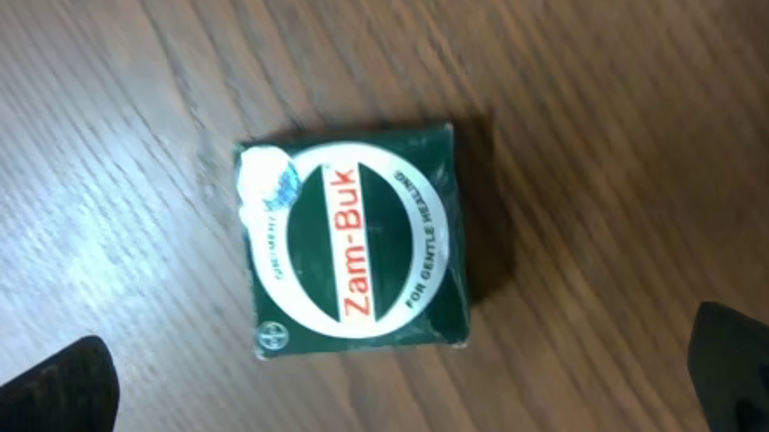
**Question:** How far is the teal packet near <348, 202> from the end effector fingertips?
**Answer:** 65 mm from the fingertips.

